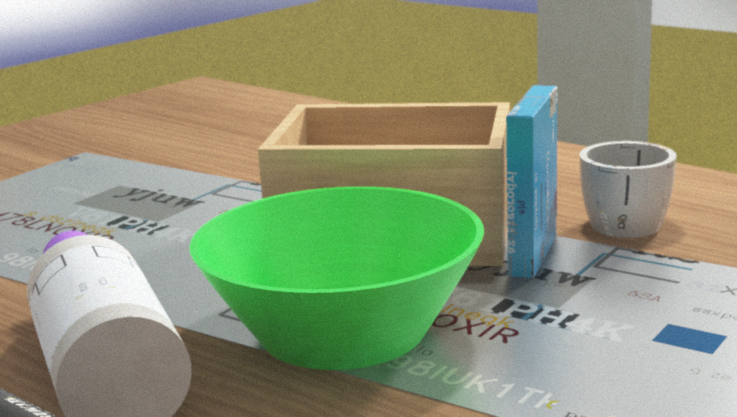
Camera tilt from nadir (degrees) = 71
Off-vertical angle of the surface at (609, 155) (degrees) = 2
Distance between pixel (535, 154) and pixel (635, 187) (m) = 0.084
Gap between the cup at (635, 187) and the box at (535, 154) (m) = 0.018
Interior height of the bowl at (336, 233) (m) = 0.050
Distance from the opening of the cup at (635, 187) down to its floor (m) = 0.042
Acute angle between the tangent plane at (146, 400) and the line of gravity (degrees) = 0
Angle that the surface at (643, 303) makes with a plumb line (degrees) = 90
